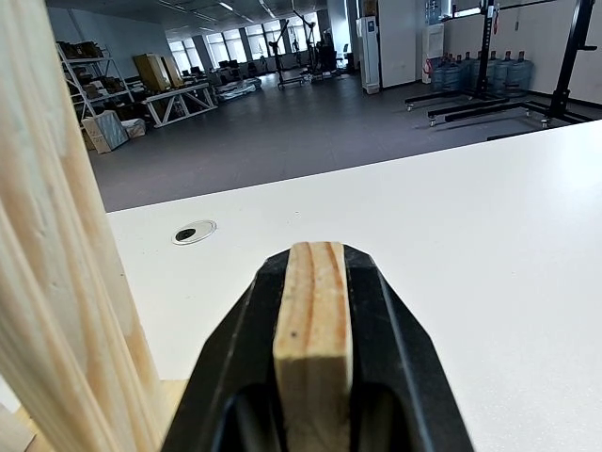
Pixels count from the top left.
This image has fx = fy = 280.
Let me know whether the crossbar at x=314, y=311 is farther from the camera than 0.1 m. Answer: No
Which of the spot at pixel x=113, y=380 and the spot at pixel x=48, y=272 is the camera farther from? Answer in a sentence. Answer: My answer is the spot at pixel x=113, y=380.
The spot at pixel x=446, y=199 is less than 0.71 m from camera, true? Answer: Yes
Find the distance between the spot at pixel x=54, y=339 and the camera. A rough figure will do. Tell me briefly. Answer: Around 0.08 m.
